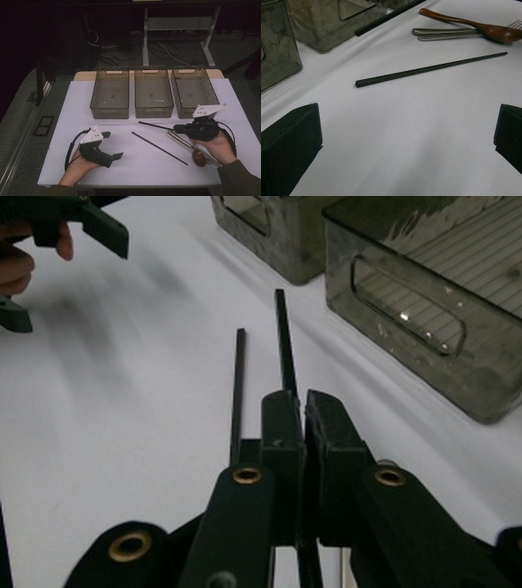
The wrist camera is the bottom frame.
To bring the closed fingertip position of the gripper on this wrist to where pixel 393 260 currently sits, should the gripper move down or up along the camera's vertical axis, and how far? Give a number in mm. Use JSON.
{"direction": "up", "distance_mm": 78}

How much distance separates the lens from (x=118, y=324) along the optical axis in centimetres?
31.5

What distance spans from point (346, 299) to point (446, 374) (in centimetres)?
8.7

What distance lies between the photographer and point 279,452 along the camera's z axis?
7.4 centimetres

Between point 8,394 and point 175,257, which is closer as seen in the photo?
point 8,394

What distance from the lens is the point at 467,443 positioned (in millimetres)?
201

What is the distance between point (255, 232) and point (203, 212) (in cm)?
12.9

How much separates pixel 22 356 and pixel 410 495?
0.346 metres

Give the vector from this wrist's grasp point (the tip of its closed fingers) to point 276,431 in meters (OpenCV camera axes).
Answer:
(-0.006, 0.002, -0.033)

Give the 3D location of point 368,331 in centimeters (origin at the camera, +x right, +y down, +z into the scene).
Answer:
(7.6, -4.4, 25.2)

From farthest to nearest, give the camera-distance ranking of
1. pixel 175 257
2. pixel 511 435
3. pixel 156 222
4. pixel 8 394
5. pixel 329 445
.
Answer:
1. pixel 156 222
2. pixel 175 257
3. pixel 8 394
4. pixel 511 435
5. pixel 329 445

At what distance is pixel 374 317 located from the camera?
0.777 ft

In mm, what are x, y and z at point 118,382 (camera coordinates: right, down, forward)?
(-110, -7, 274)

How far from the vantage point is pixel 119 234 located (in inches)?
10.26

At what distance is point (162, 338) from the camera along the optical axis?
29.5 centimetres

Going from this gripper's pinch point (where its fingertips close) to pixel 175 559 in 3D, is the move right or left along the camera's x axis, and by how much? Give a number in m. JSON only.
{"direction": "left", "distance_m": 0.024}

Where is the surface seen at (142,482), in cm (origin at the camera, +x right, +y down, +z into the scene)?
(-7.3, 5.6, 22.0)

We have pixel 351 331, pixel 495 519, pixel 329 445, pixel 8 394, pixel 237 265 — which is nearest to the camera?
pixel 329 445

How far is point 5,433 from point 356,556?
0.924 feet

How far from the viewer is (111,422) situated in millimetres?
252

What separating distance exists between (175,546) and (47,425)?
244 mm

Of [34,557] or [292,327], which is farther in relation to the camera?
[292,327]

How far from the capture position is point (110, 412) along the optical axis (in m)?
0.258

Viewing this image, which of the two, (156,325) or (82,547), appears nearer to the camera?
(82,547)

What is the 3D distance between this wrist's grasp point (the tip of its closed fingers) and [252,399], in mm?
132

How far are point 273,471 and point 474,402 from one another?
0.172m

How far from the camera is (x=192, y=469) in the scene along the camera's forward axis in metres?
0.219
